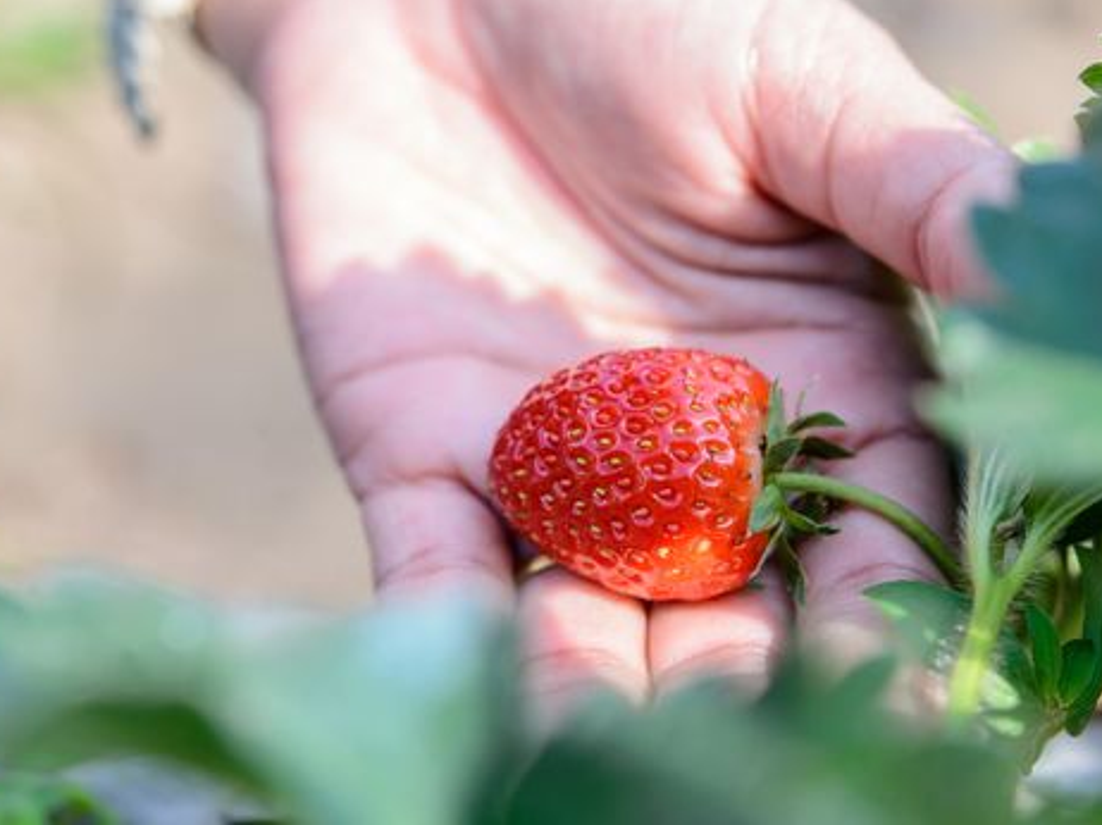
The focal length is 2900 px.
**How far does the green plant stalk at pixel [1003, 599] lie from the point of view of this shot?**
32.6 cm.

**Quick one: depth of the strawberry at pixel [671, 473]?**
37.6 cm.

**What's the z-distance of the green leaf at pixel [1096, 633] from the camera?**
32.5 cm.

